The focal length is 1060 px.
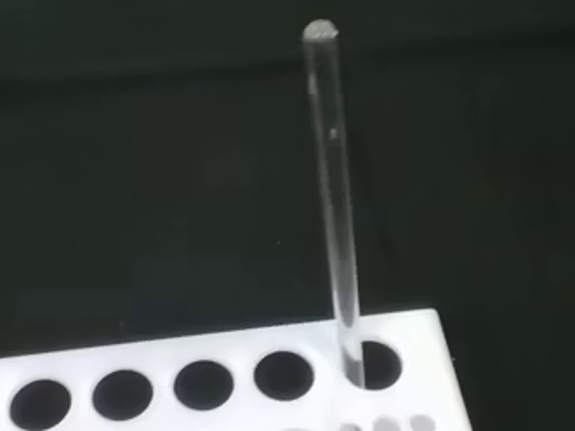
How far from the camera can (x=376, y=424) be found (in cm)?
36.4

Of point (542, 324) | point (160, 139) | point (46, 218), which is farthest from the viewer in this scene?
point (160, 139)

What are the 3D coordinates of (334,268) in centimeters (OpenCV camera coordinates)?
(1.4, 1.6, 32.7)

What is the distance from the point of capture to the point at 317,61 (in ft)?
0.847

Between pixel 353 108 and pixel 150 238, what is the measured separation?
5.38 inches

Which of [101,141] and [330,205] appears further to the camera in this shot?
[101,141]

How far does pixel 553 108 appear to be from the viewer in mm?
575

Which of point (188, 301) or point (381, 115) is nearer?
point (188, 301)

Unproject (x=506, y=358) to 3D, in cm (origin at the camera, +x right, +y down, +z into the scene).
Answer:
(9.6, 6.3, 47.6)

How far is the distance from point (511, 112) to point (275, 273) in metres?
0.166

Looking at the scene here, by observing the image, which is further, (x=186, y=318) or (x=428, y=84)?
(x=428, y=84)

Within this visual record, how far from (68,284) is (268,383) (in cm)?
15.9

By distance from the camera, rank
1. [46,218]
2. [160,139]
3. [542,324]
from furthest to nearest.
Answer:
[160,139] → [46,218] → [542,324]

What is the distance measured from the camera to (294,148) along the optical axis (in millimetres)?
555

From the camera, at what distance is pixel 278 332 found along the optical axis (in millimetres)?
385

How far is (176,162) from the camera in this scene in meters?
0.549

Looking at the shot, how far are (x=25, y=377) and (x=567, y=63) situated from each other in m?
0.362

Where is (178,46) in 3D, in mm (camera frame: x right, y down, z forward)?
(-63, -98, 605)

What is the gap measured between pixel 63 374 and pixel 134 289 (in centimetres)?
12.6

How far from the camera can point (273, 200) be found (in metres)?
0.533

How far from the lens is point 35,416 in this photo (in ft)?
1.215

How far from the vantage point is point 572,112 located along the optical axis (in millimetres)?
573

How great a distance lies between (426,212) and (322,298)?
0.074 meters
